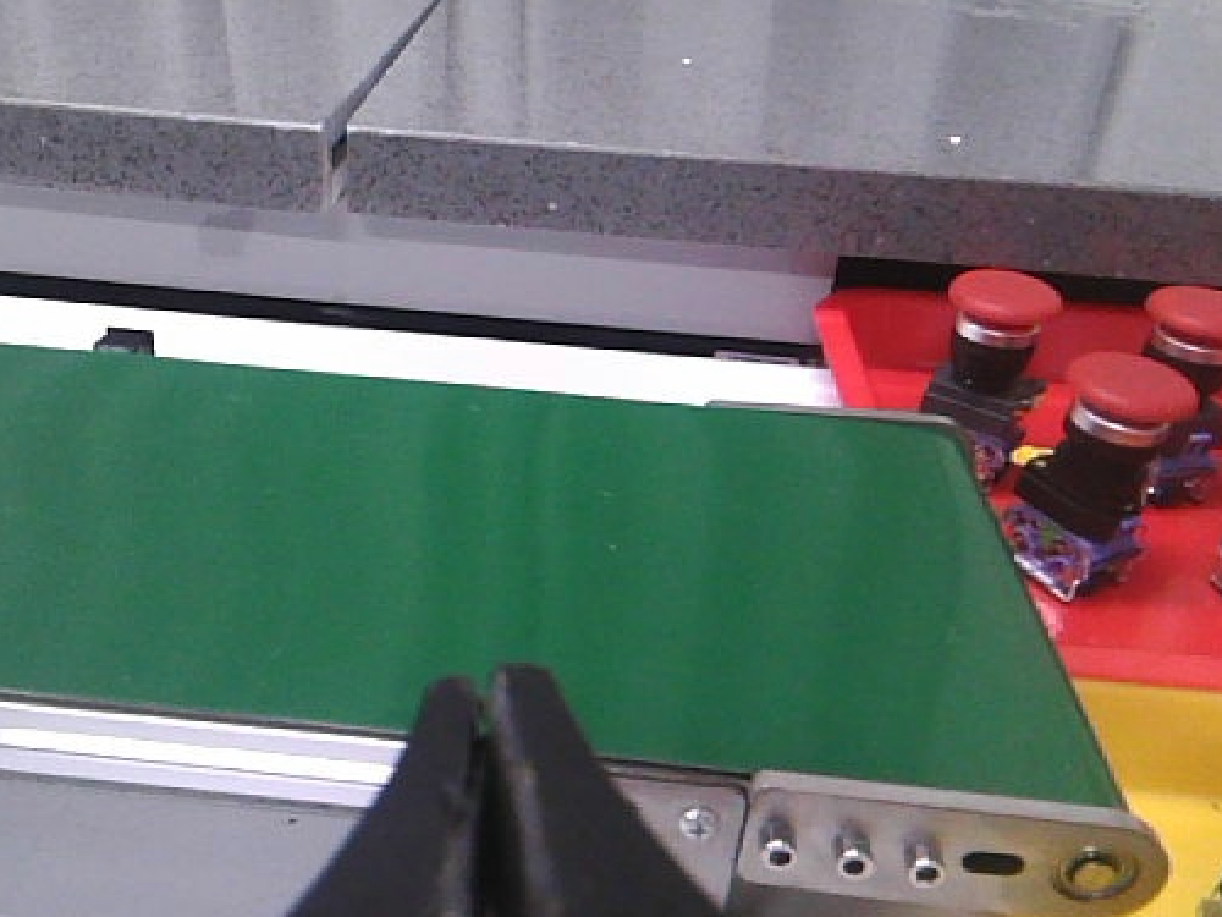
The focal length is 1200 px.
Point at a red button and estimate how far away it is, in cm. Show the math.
Pixel: (1135, 392)
Endpoints: (1074, 388), (1193, 388)
Size in the image = 1193 - 1074 = 119 px
Real size ≈ 3.5 cm
Depth = focal length × real size / size in the image = 1200 × 3.5 / 119 = 35.3 cm
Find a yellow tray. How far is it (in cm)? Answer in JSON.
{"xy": [1189, 749], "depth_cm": 33.2}
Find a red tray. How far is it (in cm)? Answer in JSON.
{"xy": [1162, 627], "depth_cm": 39.5}
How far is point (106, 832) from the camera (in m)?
0.27
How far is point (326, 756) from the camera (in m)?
0.25
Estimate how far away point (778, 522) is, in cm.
32.1
